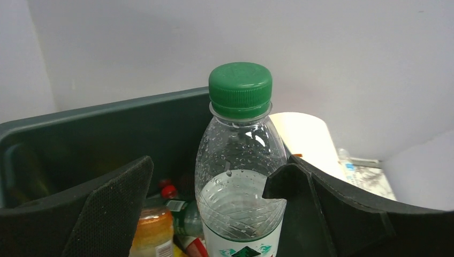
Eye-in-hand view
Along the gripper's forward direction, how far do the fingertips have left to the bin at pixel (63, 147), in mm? 52 millimeters
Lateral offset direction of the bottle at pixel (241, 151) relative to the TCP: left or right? right
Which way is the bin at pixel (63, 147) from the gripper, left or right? left
